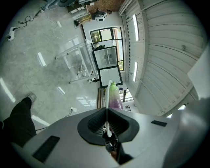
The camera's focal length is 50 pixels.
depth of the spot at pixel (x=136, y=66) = 2.19 m
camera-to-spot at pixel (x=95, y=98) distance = 2.72 m
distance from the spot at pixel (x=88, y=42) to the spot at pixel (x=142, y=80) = 2.98 m
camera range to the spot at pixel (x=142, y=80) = 2.43 m
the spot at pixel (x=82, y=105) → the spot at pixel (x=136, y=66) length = 2.91 m
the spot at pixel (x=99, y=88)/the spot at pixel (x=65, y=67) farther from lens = the spot at pixel (x=99, y=88)
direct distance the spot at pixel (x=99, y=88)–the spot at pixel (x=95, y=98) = 1.27 m
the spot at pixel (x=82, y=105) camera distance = 1.46 m
